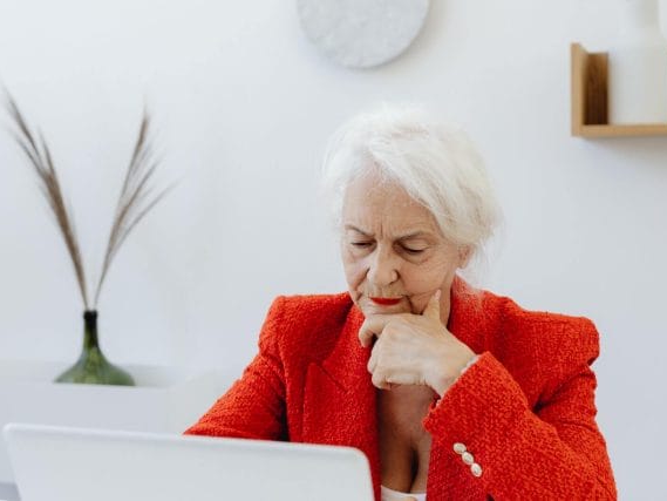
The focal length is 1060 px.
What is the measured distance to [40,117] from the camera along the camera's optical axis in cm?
284

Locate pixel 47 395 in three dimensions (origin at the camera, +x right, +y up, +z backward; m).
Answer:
(-0.70, -0.36, -2.59)

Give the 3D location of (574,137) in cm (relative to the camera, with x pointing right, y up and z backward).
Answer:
(55, 26, -240)

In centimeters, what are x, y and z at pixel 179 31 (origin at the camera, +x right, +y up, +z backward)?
(-39, 56, -269)

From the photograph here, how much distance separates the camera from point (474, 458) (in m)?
1.22

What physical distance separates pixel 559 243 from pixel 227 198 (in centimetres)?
84

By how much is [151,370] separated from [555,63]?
1270 mm

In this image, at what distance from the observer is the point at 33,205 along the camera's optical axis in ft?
9.46

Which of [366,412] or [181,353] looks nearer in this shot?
[366,412]

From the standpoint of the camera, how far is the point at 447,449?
4.36 ft

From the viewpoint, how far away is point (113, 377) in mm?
2643

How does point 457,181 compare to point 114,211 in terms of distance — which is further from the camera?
point 114,211

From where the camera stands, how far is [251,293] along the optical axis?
2698 mm

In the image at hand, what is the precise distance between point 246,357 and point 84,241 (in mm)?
544

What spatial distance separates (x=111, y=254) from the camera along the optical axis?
2733 millimetres

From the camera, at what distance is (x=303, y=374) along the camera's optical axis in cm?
149

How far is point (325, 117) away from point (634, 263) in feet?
2.65

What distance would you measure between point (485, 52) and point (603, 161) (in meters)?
0.37

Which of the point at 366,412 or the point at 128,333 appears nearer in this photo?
the point at 366,412

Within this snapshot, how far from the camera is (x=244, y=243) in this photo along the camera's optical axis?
8.82 ft

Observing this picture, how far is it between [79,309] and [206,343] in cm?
38
